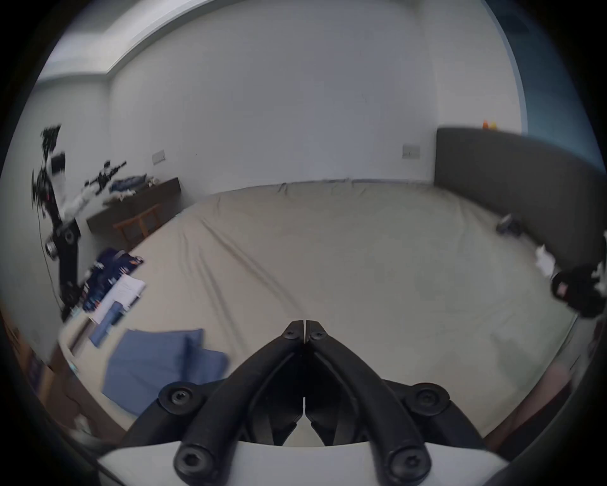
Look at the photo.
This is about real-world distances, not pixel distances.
### What's the straight distance from the spot at pixel (450, 216) over to the spot at pixel (254, 154)?
129.7 cm

### What's the straight distance from the spot at pixel (284, 148) over to the spot at pixel (252, 181)?
35.0 cm

### What's the straight distance from the spot at pixel (203, 358) over to the spot at pixel (229, 357)?
4.9 cm

### What's the extra depth of the spot at pixel (254, 154) beyond the spot at pixel (450, 216)?
56.2 cm

